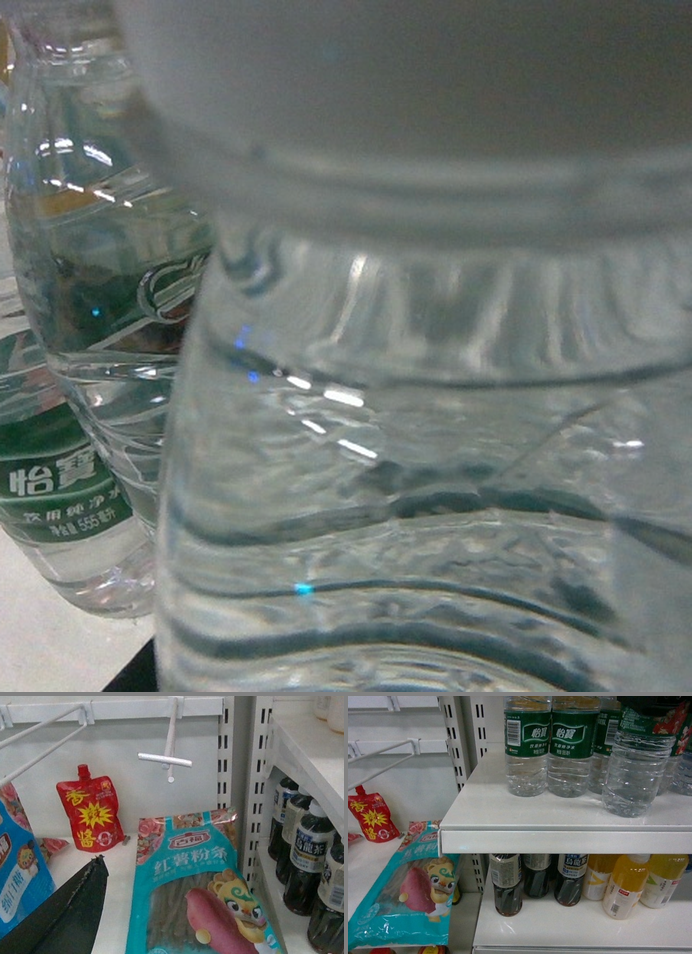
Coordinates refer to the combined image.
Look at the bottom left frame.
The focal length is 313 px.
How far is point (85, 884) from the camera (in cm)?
8.3
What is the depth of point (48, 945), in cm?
6.7
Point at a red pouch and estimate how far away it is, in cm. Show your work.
Pixel: (92, 815)
Opposite edges: (67, 816), (117, 799)
Span in pixels = √((117 − 67)² + (816 − 799)²) = 53 px
Physical span ≈ 9.4 cm
Depth = focal length × physical span ÷ span in pixels = 313 × 9.4 ÷ 53 = 55.5 cm
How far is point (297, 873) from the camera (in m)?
0.497
